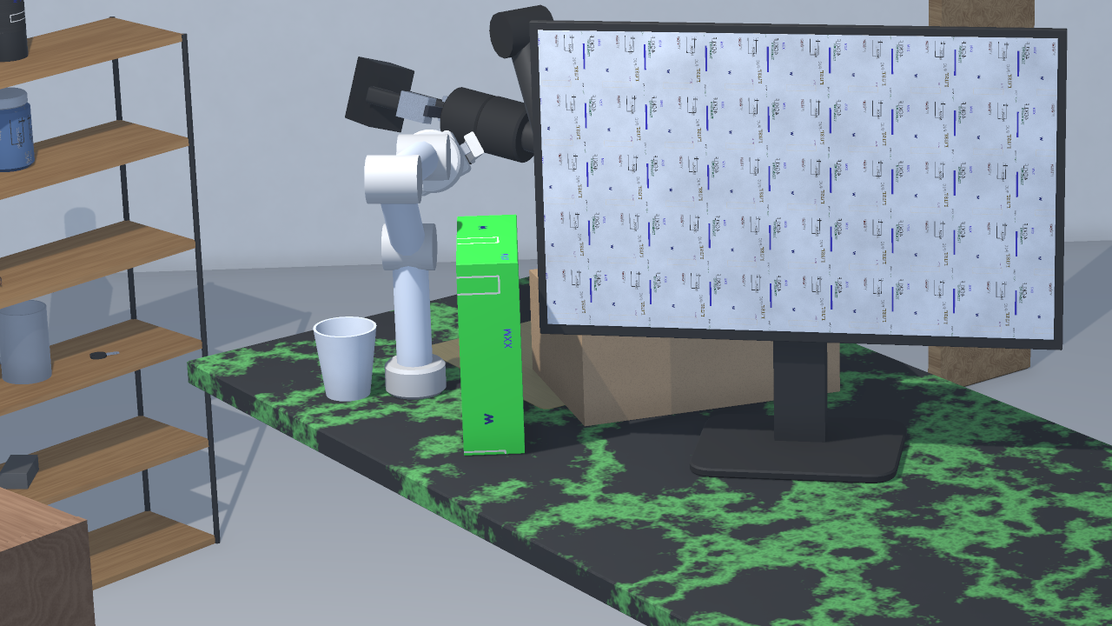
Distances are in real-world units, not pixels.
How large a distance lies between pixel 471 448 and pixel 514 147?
2.422 ft

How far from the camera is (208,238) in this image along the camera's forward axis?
21.884 ft

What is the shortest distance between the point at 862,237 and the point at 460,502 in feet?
1.652

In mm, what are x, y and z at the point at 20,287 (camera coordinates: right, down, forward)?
(-753, -36, 5101)

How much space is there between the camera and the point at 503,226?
396.6 cm

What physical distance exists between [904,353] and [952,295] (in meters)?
2.342

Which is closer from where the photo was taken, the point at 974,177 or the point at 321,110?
the point at 974,177

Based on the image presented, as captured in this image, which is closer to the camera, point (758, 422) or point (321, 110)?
point (758, 422)

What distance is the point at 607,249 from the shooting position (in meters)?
3.857

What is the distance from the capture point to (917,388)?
407.3 centimetres

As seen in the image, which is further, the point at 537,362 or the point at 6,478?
the point at 6,478

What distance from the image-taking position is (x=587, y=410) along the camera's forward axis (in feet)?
13.071

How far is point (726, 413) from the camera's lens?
13.175ft

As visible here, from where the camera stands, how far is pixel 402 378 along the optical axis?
13.384ft

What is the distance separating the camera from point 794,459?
384.9 centimetres

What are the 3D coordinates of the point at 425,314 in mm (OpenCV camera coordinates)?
(-147, 1, 4074)

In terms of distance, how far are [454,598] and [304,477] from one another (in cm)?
55.3
